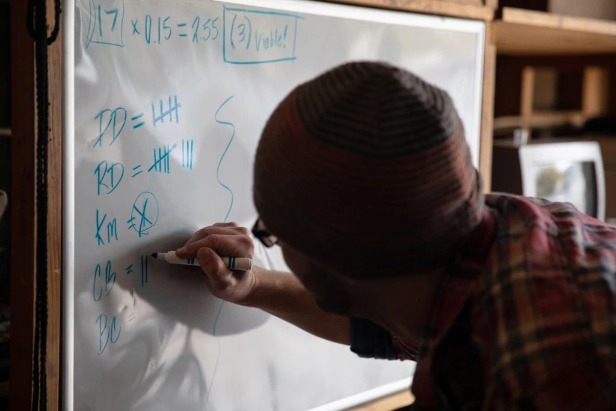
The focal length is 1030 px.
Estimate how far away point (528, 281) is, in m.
0.95
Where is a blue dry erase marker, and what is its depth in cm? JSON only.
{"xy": [194, 261], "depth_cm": 122.9}
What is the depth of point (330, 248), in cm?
96.8
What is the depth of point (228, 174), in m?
1.31
